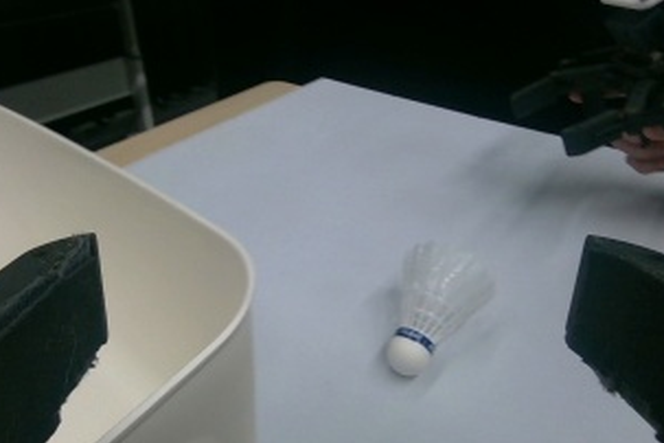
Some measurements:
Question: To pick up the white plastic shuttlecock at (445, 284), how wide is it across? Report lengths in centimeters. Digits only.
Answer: 4.4

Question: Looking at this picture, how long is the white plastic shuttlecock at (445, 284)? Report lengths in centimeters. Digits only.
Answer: 7.2

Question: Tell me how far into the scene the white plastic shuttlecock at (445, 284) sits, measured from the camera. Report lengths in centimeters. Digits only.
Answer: 29.8

